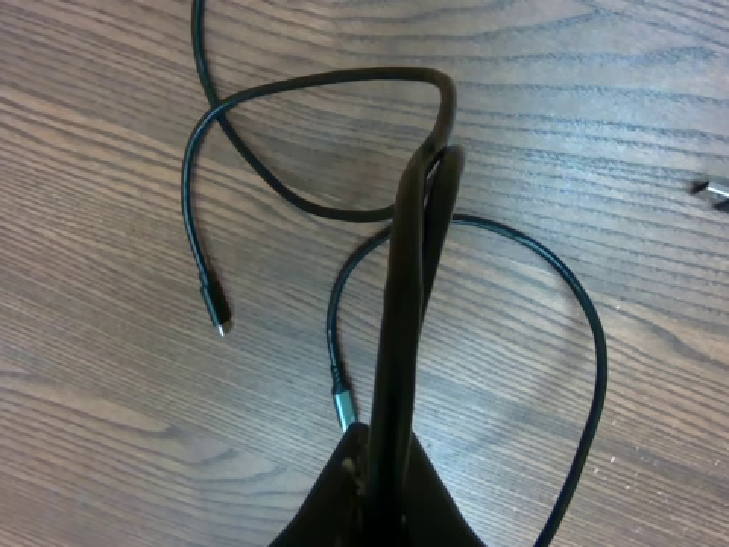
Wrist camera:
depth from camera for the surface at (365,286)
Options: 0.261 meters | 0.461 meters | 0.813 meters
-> 0.261 meters
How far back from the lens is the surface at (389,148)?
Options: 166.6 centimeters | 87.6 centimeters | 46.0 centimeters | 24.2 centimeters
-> 24.2 centimeters
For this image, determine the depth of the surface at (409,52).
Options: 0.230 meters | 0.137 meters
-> 0.230 meters
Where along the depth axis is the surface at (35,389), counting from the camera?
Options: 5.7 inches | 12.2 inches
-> 12.2 inches
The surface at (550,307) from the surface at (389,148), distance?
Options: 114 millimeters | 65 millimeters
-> 114 millimeters
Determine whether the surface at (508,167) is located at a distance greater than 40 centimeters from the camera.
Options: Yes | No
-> No
